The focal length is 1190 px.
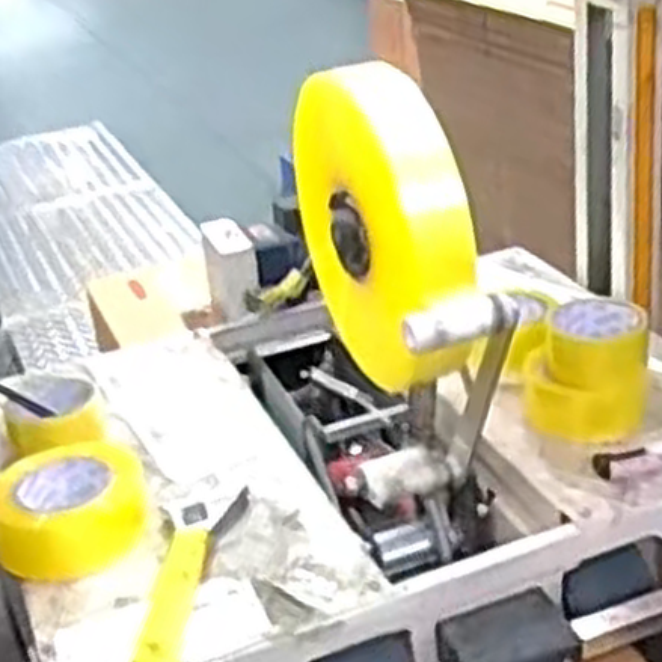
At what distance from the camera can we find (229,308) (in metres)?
1.41

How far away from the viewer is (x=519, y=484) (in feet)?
3.47

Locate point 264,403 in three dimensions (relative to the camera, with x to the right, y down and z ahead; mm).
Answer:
(-70, 76, 1269)

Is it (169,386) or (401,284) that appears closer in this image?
(401,284)

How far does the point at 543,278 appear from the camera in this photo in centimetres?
144.1

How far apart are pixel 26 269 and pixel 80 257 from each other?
129 millimetres

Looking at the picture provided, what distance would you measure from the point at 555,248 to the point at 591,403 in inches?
31.68

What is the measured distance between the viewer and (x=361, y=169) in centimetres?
90.3

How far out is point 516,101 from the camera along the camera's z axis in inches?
70.06

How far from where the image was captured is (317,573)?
96.1 cm

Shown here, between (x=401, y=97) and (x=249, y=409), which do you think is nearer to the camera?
(x=401, y=97)

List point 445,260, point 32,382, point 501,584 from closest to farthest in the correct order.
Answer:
point 445,260, point 501,584, point 32,382

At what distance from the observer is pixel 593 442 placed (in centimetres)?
107.4

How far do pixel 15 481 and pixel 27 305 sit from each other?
1588 mm

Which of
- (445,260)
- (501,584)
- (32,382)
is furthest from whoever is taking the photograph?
(32,382)

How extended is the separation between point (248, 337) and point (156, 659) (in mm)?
555

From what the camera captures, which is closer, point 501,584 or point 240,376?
point 501,584

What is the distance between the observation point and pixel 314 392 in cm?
135.6

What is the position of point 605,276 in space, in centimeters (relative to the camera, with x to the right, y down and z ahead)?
(31.8, -6.3, 136.4)

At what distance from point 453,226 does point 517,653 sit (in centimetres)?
33.2

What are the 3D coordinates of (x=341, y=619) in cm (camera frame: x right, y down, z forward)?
(0.8, 21.5, 90.9)

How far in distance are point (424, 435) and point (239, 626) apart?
28.9 cm

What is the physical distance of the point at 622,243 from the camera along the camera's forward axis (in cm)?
129.8
